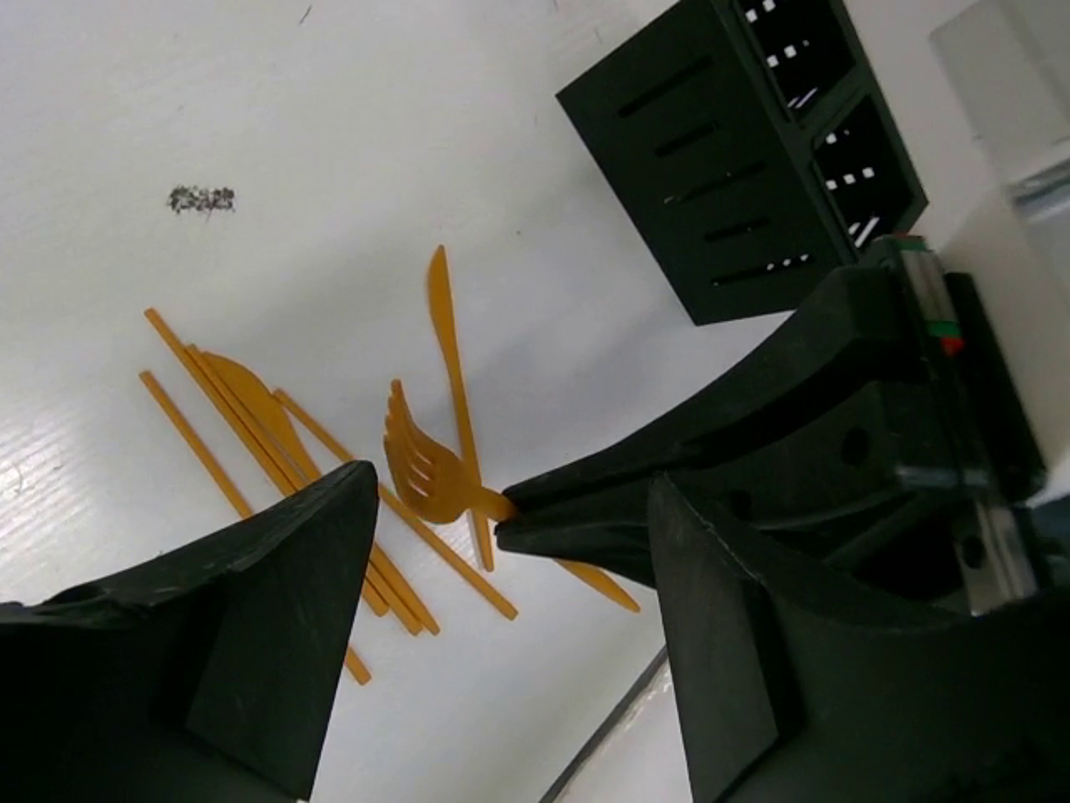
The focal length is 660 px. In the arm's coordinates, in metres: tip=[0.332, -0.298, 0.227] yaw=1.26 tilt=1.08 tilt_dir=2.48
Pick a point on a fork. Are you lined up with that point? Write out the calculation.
Fork: at (427, 460)
Where the gripper would land if lowered vertically: (442, 477)
Offset right in the picture ≈ -0.004 m
Offset up in the picture ≈ 0.005 m
Picture right, in the arm's axes = (cos(yaw), sin(yaw)) = (cos(1.26), sin(1.26)) = (0.306, 0.952)
Picture up, in the arm's axes = (-sin(yaw), cos(yaw)) = (-0.952, 0.306)
Move = offset right × picture right + offset up × picture up = -0.004 × (0.306, 0.952) + 0.005 × (-0.952, 0.306) = (-0.006, -0.002) m
New position = tip + move = (0.332, -0.298) + (-0.006, -0.002) = (0.326, -0.300) m
Distance to move = √((-0.006)² + (-0.002)²) = 0.006 m
Lined up (within 0.02 m)? 0.006 < 0.02, so yes
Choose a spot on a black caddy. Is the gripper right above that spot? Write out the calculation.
Black caddy: at (736, 151)
Where the gripper would land if lowered vertically: (442, 477)
Offset right in the picture ≈ 0.202 m
Offset up in the picture ≈ 0.178 m
Picture right, in the arm's axes = (cos(yaw), sin(yaw)) = (cos(1.26), sin(1.26)) = (0.306, 0.952)
Picture up, in the arm's axes = (-sin(yaw), cos(yaw)) = (-0.952, 0.306)
Move = offset right × picture right + offset up × picture up = 0.202 × (0.306, 0.952) + 0.178 × (-0.952, 0.306) = (-0.108, 0.247) m
New position = tip + move = (0.332, -0.298) + (-0.108, 0.247) = (0.224, -0.051) m
Distance to move = √((-0.108)² + 0.247²) = 0.270 m
Lined up (within 0.02 m)? 0.270 ≥ 0.02, so no
